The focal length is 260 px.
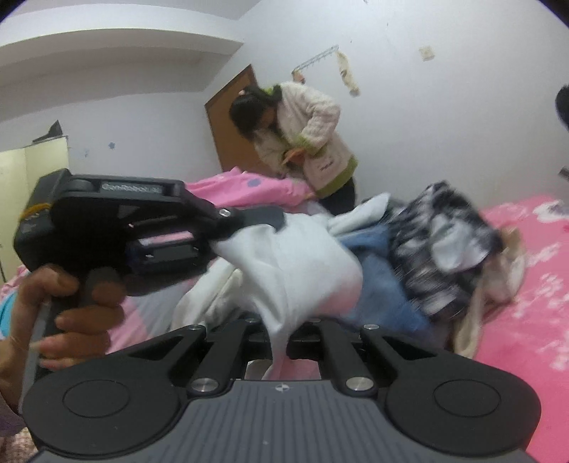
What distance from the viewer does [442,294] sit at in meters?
0.23

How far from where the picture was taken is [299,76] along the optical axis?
1.54 meters

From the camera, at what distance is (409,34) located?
0.98m

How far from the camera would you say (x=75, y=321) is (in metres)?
0.11

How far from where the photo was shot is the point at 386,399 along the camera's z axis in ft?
0.15

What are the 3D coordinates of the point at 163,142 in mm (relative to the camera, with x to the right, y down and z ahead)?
(-1087, -847, 2096)

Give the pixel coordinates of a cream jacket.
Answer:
(309,138)

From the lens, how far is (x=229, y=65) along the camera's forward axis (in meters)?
1.91

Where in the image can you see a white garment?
[294, 271]

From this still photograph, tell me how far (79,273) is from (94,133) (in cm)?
237.8

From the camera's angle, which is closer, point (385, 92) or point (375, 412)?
point (375, 412)

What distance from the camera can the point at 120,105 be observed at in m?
1.83

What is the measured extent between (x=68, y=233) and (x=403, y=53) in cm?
158.7

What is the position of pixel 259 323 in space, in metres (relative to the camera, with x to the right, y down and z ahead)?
(-0.008, 0.032, 0.090)

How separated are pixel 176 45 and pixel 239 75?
640 mm

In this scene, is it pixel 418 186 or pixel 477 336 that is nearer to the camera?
pixel 477 336

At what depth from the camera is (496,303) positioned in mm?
261

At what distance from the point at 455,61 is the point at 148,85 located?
2512 mm

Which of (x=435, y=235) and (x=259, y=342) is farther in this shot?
(x=435, y=235)

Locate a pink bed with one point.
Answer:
(529, 277)
